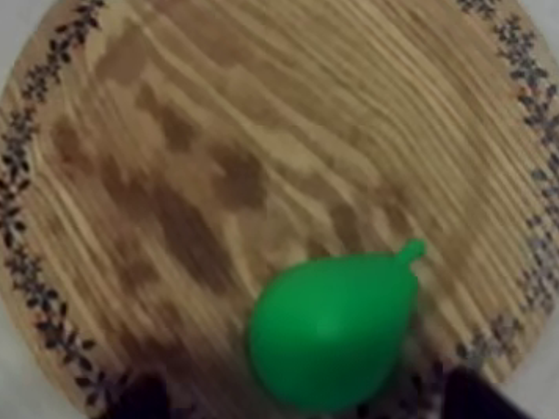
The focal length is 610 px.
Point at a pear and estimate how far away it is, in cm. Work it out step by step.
Position in the image: (330, 331)
Edge pixels: (327, 258), (358, 404)
Span in the image = sqrt((358 - 327)^2 + (404 - 258)^2) = 149 px
Real span: about 6.9 cm
Distance = focal length * real span / span in the image = 610 * 6.9 / 149 = 28.2 cm
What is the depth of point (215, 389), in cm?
30.9
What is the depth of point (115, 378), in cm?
31.3
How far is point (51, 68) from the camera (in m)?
0.338
